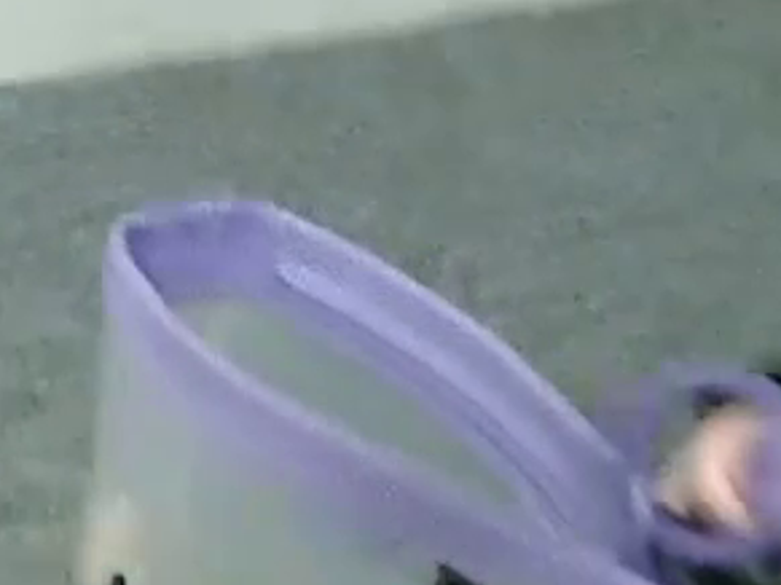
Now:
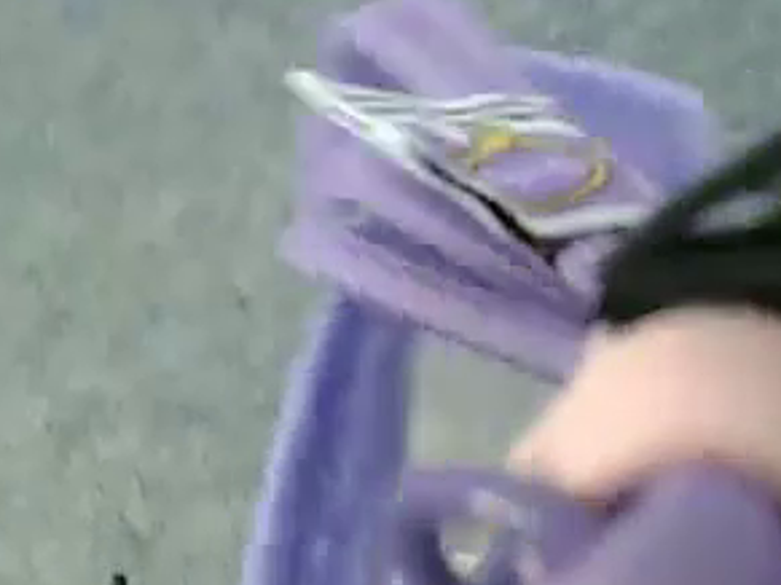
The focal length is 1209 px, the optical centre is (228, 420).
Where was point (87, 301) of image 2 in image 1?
[61, 396]
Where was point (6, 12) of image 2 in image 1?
[71, 115]
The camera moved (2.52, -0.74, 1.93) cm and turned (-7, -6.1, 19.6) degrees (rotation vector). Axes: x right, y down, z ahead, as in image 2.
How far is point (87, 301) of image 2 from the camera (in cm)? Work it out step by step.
Match in image 1: (61, 396)
Lens distortion: small
Corrected for the turn = (61, 396) rotated by (7, 6.1, -19.6) degrees = (164, 287)
Shift in x = 164 - 87 = 77 px
Pixels from centre = 164 - 228 = -64 px
Depth = (focal length × move right - pixels from centre × move ahead) / shift = (1209 × 2.52 - (-64) × 1.93) / 77 = (3046.68 - (-123.52)) / 77 = 3170.2 / 77 = 41.2 cm
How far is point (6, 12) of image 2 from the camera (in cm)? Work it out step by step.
Match in image 1: (71, 115)
Lens distortion: small
Corrected for the turn = (71, 115) rotated by (7, 6.1, -19.6) degrees = (74, 11)
Shift in x = 74 - 6 = 68 px
Pixels from centre = 74 - 228 = -154 px
Depth = (focal length × move right - pixels from centre × move ahead) / shift = (1209 × 2.52 - (-154) × 1.93) / 68 = (3046.68 - (-297.22)) / 68 = 3343.9 / 68 = 49.2 cm
